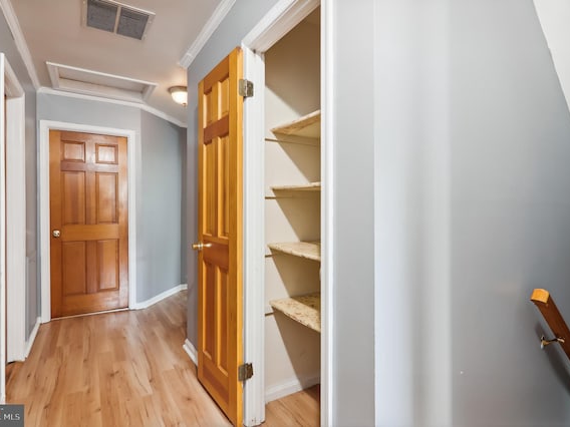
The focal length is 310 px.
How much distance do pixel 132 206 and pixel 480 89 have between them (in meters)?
3.62

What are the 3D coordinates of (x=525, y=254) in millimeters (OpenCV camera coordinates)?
(1030, 174, 1376)

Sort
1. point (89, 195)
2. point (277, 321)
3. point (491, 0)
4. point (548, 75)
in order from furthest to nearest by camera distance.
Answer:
point (89, 195), point (277, 321), point (548, 75), point (491, 0)

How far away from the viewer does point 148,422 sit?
1777mm

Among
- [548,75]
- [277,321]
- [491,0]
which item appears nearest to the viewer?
[491,0]

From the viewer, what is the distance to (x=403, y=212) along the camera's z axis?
1069 millimetres

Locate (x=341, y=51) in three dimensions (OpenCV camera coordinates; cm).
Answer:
(21, -59, 114)

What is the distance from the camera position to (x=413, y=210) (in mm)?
1088

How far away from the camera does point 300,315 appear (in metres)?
1.72

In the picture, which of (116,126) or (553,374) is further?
(116,126)

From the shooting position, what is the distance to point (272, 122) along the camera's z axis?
6.67 feet

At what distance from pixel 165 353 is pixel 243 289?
143 cm

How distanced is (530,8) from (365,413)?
1.76m

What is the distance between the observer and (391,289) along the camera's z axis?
1.05 m

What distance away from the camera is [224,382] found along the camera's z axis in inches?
72.1

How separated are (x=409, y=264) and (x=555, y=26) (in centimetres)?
137

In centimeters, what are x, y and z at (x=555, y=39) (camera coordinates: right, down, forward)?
(125, -80, 149)

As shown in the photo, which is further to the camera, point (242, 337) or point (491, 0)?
point (242, 337)

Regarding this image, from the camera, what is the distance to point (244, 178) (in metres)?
1.71

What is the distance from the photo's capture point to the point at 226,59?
1804mm

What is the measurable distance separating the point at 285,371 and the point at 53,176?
3125 mm

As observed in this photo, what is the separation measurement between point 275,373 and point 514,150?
1.80 metres

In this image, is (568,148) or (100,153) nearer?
(568,148)
